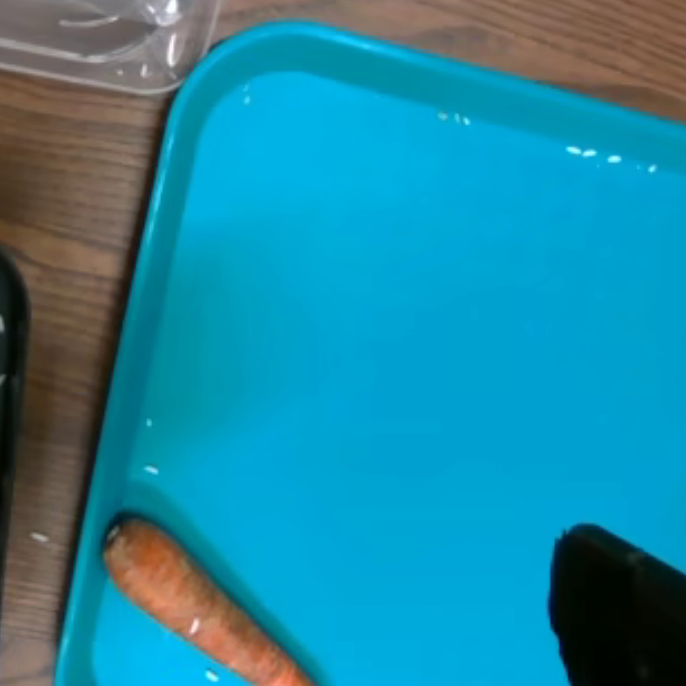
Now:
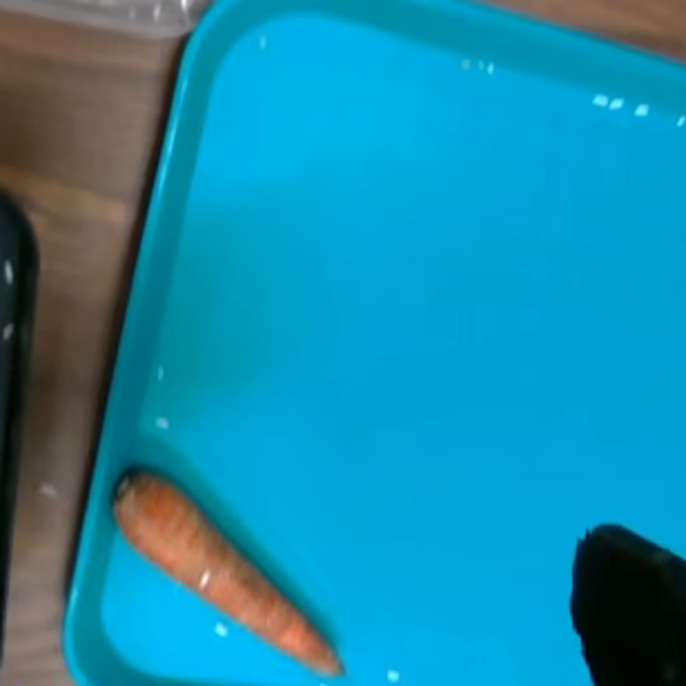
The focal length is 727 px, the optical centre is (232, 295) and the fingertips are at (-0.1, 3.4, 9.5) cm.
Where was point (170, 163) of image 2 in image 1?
[158, 215]
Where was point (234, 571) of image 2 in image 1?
[225, 617]
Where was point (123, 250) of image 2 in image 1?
[113, 300]
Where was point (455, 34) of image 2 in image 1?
[432, 89]
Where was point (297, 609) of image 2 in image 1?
[288, 655]
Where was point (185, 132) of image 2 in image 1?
[173, 184]
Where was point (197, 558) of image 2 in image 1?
[187, 604]
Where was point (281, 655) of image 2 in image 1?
out of view
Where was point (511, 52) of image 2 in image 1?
[486, 105]
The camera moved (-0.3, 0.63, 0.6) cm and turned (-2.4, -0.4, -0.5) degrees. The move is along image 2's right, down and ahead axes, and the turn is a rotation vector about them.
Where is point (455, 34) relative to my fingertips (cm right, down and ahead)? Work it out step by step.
In image 1: (432, 89)
Lens distortion: small
Corrected for the turn = (432, 89) rotated by (2.4, 0.4, 0.5) degrees = (442, 57)
Disparity in y = 57 - 34 = 23 px
Pixels from centre = 57 - 295 = -238 px
Depth = (focal length * move down - pixels from centre * move ahead) / disparity = (727 * 0.63 - (-238) * 0.6) / 23 = (458.01 - (-142.8)) / 23 = 600.81 / 23 = 26.1 cm
Right of the camera = (x - centre x) * depth / focal length = (455 - 232) * 26.1 / 727 = 8.0 cm
Down from the camera = (y - centre y) * depth / focal length = (34 - 295) * 26.1 / 727 = -9.4 cm
Offset = (right, down, depth) - fingertips = (8.0, -9.4, 26.1) - (-0.1, 3.4, 9.5) = (8.1, -12.8, 16.6) cm
Between the fingers? no
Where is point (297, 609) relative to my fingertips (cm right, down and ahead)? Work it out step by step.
In image 1: (288, 655)
Lens distortion: small
Corrected for the turn = (288, 655) rotated by (2.4, 0.4, 0.5) degrees = (289, 618)
Disparity in y = 618 - 609 = 9 px, too small to triangulate
Estimated depth ~ 29.1 cm
Right of the camera = (x - centre x) * depth / focal length = (297 - 232) * 29.1 / 727 = 2.6 cm
Down from the camera = (y - centre y) * depth / focal length = (609 - 295) * 29.1 / 727 = 12.6 cm
Offset = (right, down, depth) - fingertips = (2.6, 12.6, 29.1) - (-0.1, 3.4, 9.5) = (2.7, 9.2, 19.6) cm
Between the fingers? no
